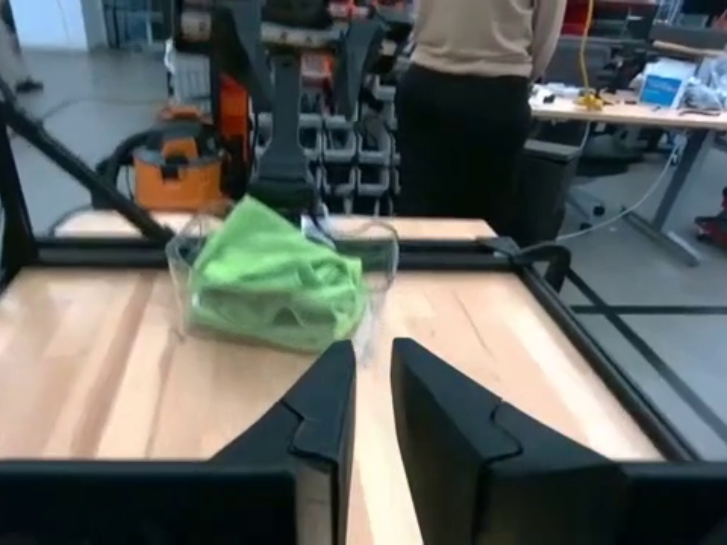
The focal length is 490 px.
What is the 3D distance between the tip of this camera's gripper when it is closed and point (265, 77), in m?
0.283

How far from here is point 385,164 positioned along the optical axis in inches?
93.08

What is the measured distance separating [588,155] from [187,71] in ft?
7.188

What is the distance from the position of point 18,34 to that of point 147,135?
4.103m

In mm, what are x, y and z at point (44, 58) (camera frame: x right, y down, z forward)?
(-3381, -2273, 4914)

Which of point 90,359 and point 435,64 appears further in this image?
point 435,64

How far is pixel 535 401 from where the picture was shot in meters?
0.542

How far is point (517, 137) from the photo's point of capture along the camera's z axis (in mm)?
1538

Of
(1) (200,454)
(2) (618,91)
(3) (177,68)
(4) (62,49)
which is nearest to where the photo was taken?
(1) (200,454)

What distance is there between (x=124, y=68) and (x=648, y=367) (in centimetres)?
530.5

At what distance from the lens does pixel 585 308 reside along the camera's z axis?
7.798ft

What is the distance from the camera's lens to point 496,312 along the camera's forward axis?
0.680 m

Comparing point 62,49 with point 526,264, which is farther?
point 62,49

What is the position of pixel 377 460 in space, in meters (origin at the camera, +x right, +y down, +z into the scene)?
(0.012, 0.173, 0.449)

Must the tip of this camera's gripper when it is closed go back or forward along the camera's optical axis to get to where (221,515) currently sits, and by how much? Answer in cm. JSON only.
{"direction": "back", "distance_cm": 7.5}

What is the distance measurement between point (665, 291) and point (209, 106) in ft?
7.996

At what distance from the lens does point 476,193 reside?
1.664 m

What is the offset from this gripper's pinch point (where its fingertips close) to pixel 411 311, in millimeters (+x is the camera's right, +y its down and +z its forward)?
(60, 32, 551)

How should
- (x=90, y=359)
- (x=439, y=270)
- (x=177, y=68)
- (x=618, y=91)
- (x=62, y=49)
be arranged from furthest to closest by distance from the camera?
(x=62, y=49)
(x=618, y=91)
(x=177, y=68)
(x=439, y=270)
(x=90, y=359)

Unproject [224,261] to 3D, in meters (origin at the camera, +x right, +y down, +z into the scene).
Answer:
(-0.161, -0.013, 0.556)

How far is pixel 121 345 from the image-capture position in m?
0.535

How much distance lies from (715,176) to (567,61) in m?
1.645

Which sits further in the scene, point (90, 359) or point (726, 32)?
point (726, 32)

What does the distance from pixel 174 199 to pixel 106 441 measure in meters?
1.977

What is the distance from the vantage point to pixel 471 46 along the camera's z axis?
141.7 cm

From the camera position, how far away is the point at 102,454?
414 mm

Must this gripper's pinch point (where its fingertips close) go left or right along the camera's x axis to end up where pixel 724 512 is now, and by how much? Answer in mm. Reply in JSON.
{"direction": "right", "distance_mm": 24}
